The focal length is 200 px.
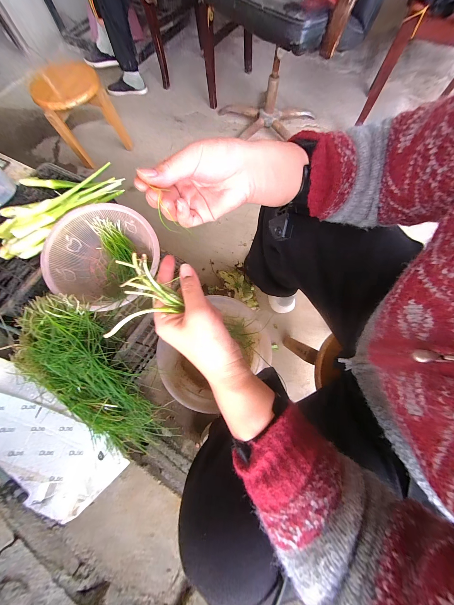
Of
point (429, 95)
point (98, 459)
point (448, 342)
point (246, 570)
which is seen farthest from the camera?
point (429, 95)

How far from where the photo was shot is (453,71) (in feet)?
3.375

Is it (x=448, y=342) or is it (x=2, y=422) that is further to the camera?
(x=2, y=422)

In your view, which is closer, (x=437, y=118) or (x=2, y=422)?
(x=437, y=118)

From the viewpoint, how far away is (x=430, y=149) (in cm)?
19.5

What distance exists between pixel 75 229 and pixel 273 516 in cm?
70.6

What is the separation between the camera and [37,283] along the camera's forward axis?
54.3cm

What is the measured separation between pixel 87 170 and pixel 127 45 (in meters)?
0.660

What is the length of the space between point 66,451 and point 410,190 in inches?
29.25

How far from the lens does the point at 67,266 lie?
0.553 m

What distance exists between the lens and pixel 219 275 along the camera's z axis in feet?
2.704

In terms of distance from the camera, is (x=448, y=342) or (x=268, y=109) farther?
(x=268, y=109)

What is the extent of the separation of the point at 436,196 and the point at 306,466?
0.293 meters

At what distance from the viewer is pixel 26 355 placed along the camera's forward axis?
44.6 cm

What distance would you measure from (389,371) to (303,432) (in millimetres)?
99

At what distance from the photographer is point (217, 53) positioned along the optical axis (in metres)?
1.279

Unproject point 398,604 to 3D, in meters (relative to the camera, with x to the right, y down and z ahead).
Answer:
(0.112, 0.196, 0.132)

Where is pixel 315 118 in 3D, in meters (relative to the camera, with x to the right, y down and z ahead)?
(0.506, -1.054, 1.160)

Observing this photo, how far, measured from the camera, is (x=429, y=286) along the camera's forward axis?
0.562 feet

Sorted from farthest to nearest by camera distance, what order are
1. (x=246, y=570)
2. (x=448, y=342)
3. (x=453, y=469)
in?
(x=246, y=570)
(x=448, y=342)
(x=453, y=469)

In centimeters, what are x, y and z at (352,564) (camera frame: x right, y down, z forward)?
(9.4, 19.6, 15.1)

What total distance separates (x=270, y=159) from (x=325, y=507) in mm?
326

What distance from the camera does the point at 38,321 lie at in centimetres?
44.6
